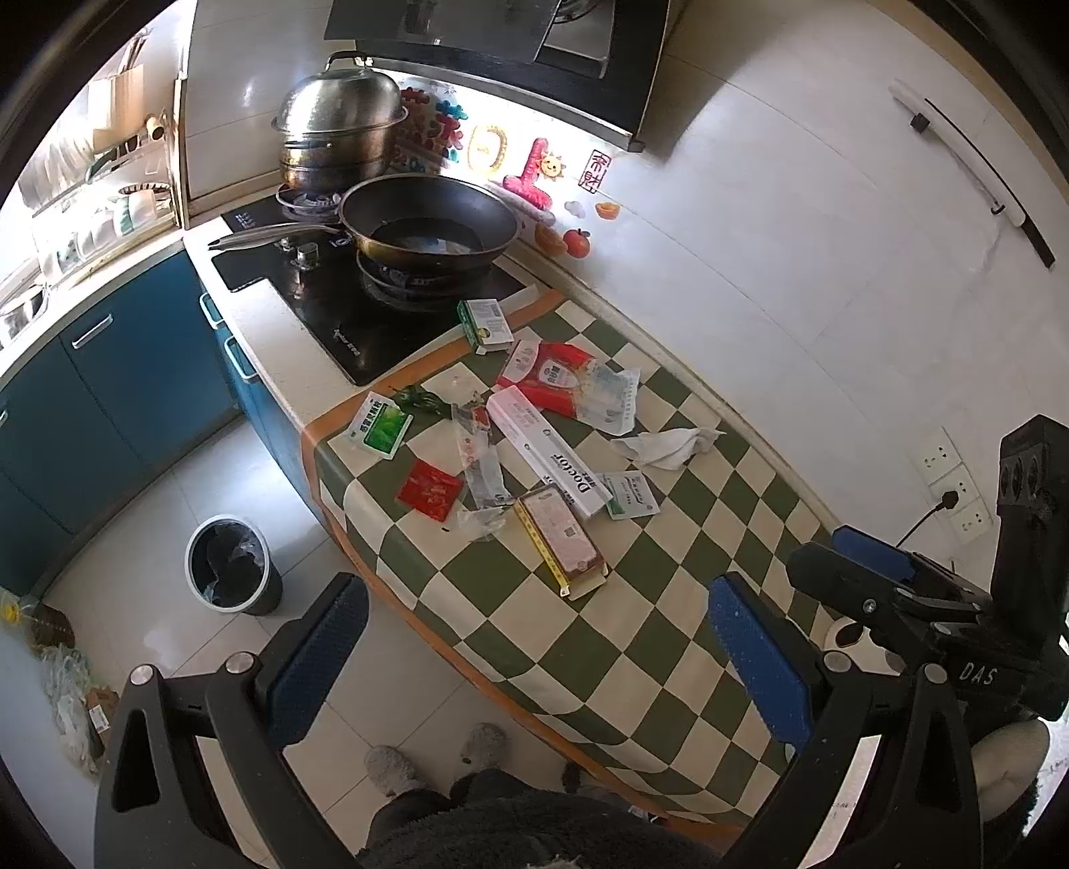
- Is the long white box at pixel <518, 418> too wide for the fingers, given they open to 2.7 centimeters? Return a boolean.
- true
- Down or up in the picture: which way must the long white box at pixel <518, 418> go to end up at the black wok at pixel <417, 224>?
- up
